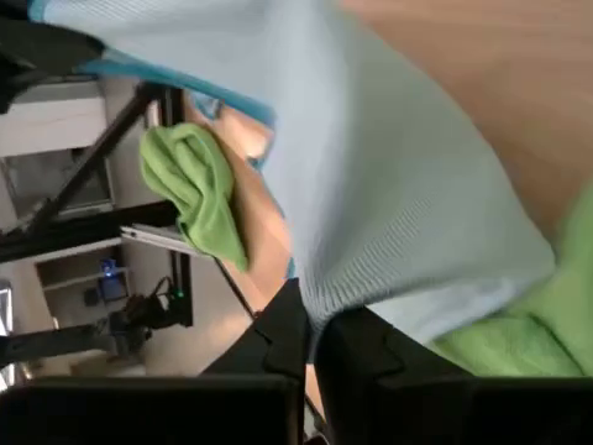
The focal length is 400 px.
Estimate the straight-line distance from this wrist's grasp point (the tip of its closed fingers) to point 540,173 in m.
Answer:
0.122

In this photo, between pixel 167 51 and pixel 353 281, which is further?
pixel 167 51

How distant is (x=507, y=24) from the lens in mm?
169

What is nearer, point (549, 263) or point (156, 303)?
point (549, 263)

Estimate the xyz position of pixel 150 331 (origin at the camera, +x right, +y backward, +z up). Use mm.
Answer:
(-281, -745, -210)

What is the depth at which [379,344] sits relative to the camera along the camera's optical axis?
6.9 cm

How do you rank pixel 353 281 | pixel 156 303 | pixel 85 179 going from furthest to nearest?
pixel 156 303 → pixel 85 179 → pixel 353 281

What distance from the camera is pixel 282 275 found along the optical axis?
401 mm

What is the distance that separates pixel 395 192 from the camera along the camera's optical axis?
0.105 metres

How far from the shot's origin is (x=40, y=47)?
0.517 ft

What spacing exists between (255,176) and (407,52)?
8.59 inches

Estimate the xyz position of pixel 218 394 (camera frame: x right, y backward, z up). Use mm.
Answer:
(-7, -34, -15)

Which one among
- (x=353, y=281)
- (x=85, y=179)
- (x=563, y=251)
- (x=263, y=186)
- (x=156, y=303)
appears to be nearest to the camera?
(x=353, y=281)

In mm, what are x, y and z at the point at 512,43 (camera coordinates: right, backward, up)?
(87, -170, 73)

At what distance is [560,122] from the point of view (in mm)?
161

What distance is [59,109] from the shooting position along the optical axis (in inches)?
160.38

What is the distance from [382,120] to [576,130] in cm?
9.2

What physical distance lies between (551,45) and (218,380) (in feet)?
0.589

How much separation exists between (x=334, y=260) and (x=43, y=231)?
0.574 metres

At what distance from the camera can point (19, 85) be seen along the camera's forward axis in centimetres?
18.6

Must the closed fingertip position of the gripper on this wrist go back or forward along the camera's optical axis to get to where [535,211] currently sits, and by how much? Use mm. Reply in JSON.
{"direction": "forward", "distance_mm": 67}

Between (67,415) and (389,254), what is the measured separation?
0.240 ft

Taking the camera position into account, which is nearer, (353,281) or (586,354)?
(353,281)

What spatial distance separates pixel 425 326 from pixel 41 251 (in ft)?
1.774

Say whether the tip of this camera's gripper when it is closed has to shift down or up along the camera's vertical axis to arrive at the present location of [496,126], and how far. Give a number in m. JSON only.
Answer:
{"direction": "up", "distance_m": 0.062}

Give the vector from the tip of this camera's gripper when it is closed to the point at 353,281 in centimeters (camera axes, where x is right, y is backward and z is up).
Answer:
(1.0, 2.2, 0.7)

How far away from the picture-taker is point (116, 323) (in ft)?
2.374
